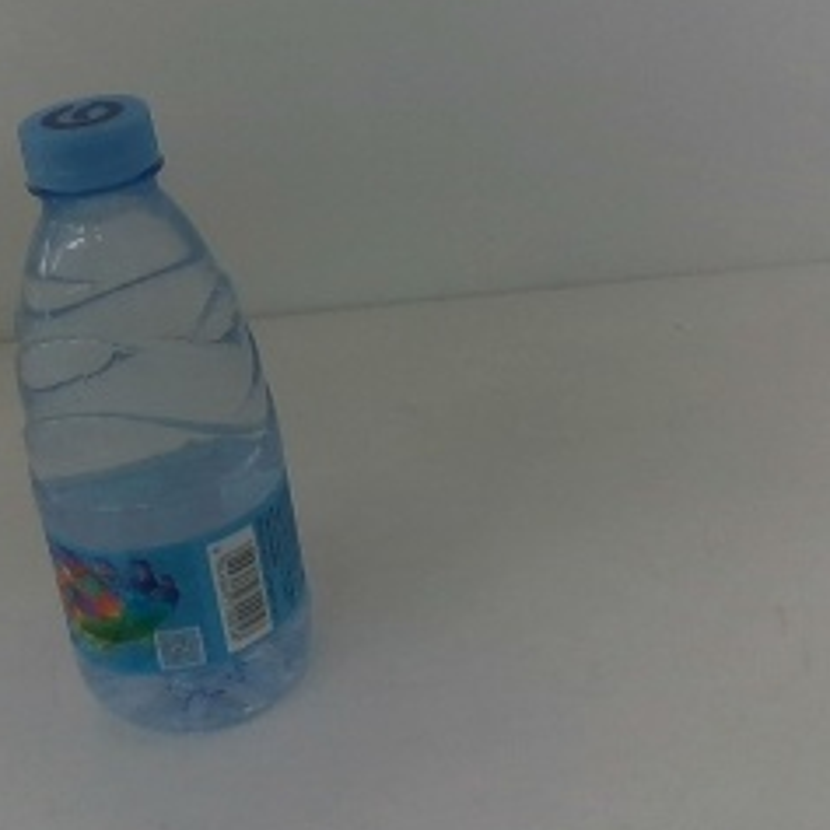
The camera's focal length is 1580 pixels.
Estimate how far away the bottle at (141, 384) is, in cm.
41.2
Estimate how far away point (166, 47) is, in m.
0.620
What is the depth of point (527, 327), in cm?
60.9
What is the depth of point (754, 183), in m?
0.622
